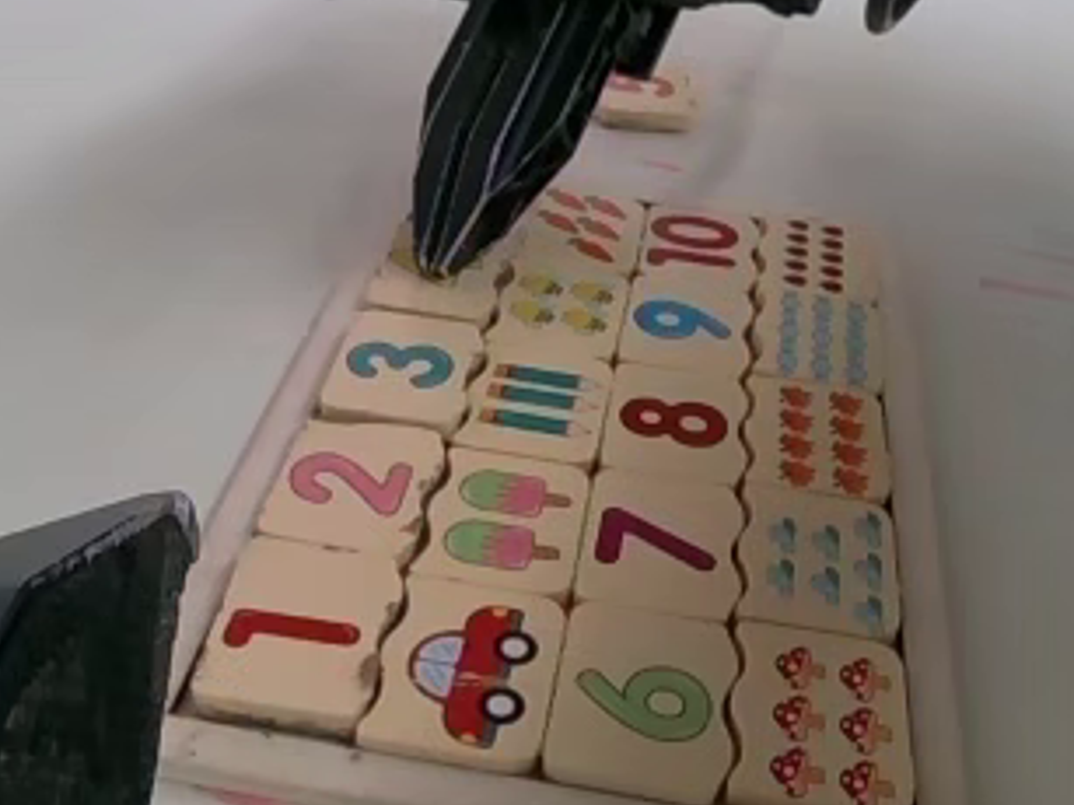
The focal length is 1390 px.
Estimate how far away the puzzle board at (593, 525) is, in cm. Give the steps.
Real size ≈ 12.9 cm
Edges: (235, 474), (938, 575)
Size in pixels = sqrt((938 - 235)^2 + (575 - 474)^2) = 710 px
Depth = focal length * real size / size in pixels = 1390 * 12.9 / 710 = 25.3 cm
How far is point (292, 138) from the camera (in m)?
0.36
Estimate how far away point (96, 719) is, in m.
0.08
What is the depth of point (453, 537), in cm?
24.3
